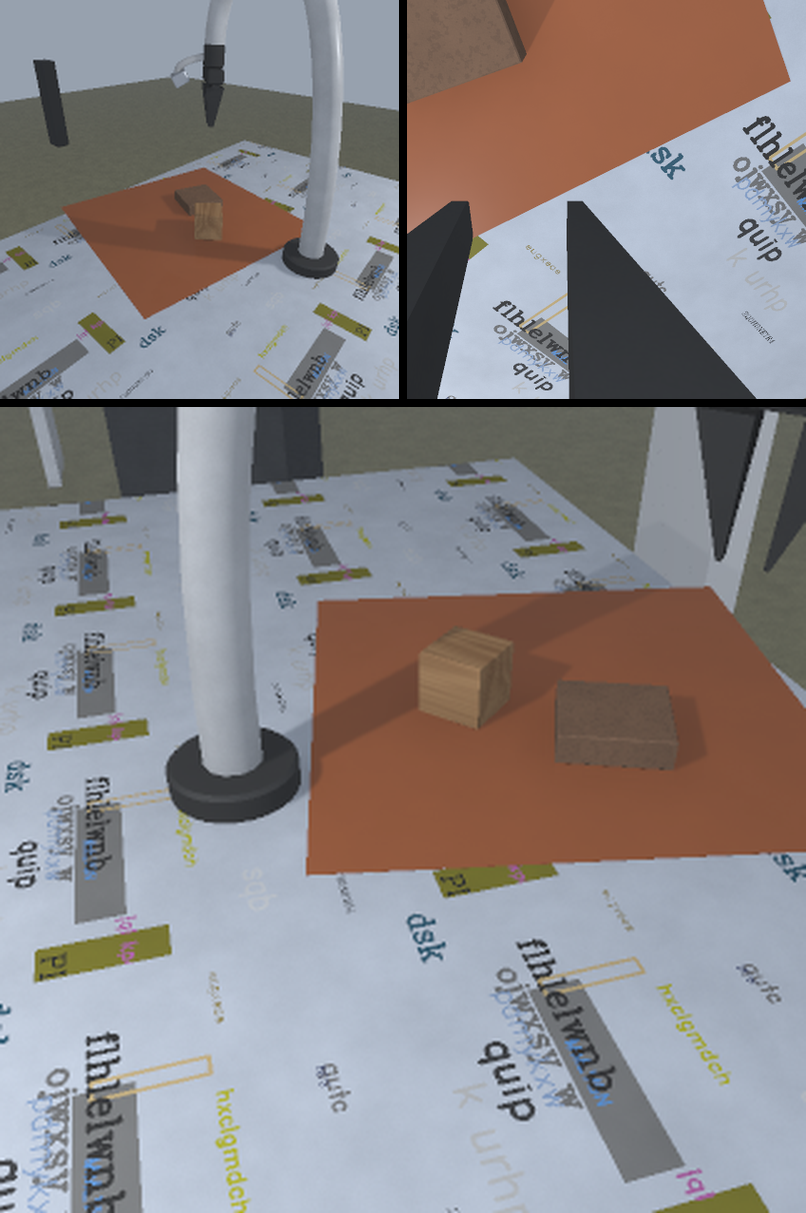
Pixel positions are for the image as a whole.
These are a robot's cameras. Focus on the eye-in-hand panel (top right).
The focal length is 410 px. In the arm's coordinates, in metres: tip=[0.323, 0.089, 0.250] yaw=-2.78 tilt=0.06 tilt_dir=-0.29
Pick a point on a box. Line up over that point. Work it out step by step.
Box: at (419, 18)
Going straight down, the gripper lands at: (554, 68)
Offset right in the image ≈ -0.066 m
Offset up in the image ≈ 0.029 m
Image right, in the arm's axes = (cos(yaw), sin(yaw)) = (cos(-2.78), sin(-2.78)) = (-0.935, -0.354)
Image up, in the arm's axes = (-sin(yaw), cos(yaw)) = (0.354, -0.935)
Move = offset right × image right + offset up × image up = -0.066 × (-0.935, -0.354) + 0.029 × (0.354, -0.935) = (0.072, -0.004) m
Target = tip + move = (0.323, 0.089) + (0.072, -0.004) = (0.395, 0.085) m
Distance to move = √(0.072² + (-0.004)²) = 0.072 m
Lined up to begin with (within 0.02 m)? 0.072 ≥ 0.02, so no
